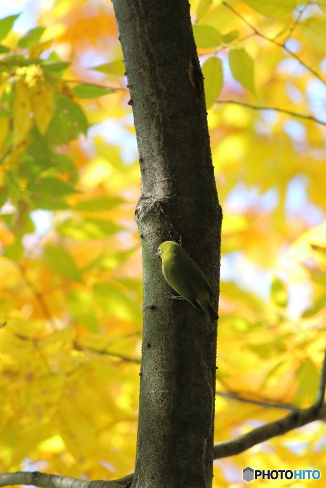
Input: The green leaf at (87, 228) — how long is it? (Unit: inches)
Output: Judging from the image, the green leaf at (87, 228) is about 4.1 inches long.
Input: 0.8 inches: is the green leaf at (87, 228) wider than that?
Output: yes
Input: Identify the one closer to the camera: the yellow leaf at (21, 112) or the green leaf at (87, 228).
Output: Of the green leaf at (87, 228) and the yellow leaf at (21, 112), the one nearer the lens is the yellow leaf.
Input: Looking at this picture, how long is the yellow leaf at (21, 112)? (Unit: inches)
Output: From one end to the other, the yellow leaf at (21, 112) is roughly 3.4 inches.
